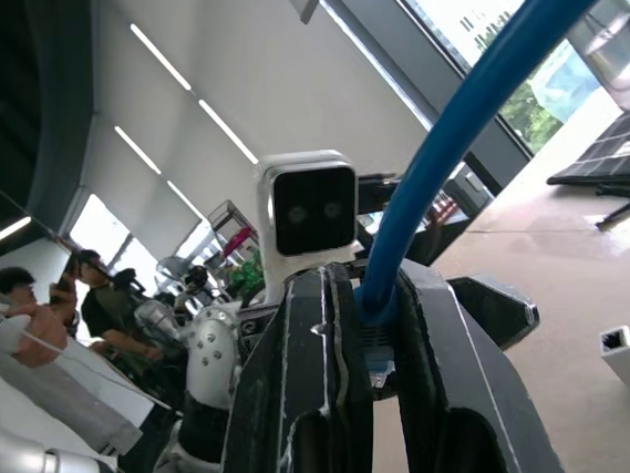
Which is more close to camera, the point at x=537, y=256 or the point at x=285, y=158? point at x=285, y=158
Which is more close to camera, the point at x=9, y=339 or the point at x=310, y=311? point at x=310, y=311
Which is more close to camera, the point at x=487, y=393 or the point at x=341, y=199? point at x=487, y=393
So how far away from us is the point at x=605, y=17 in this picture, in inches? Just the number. 20.3
